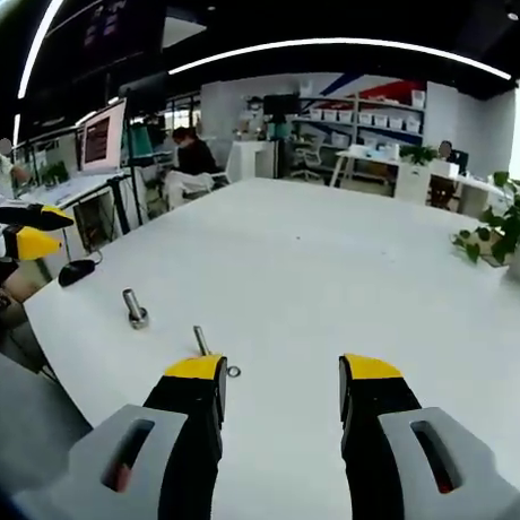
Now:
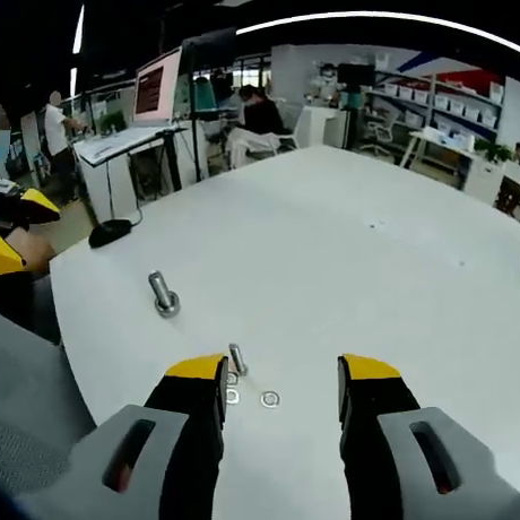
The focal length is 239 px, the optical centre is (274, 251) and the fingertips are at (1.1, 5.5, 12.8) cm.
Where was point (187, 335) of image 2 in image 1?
[161, 341]
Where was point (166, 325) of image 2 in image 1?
[140, 335]
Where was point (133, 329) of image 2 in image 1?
[113, 342]
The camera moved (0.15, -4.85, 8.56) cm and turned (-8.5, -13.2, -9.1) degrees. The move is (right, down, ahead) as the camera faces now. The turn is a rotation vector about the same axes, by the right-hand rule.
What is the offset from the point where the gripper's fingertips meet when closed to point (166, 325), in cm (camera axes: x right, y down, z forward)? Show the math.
Match in image 1: (140, 335)
Lens distortion: noticeable, but triangulation still works here
With the camera's turn undone = (140, 335) rotated by (8.5, 13.2, 9.1) degrees = (201, 276)
Parallax in y = 276 - 325 = -49 px
Pixels from centre = 276 - 251 = 25 px
Depth = (focal length * move down - pixels from centre * move ahead) / parallax = (239 * (-4.85) - 25 * 8.56) / (-49) = (-1159.15 - 214) / (-49) = -1373.15 / (-49) = 28.0 cm
Right of the camera ≈ -14.1 cm
Down from the camera ≈ 9.6 cm
Offset = (right, down, depth) - fingertips = (-14.1, 9.6, 28.0) - (1.1, 5.5, 12.8) = (-15.2, 4.1, 15.2) cm
Between the fingers? no
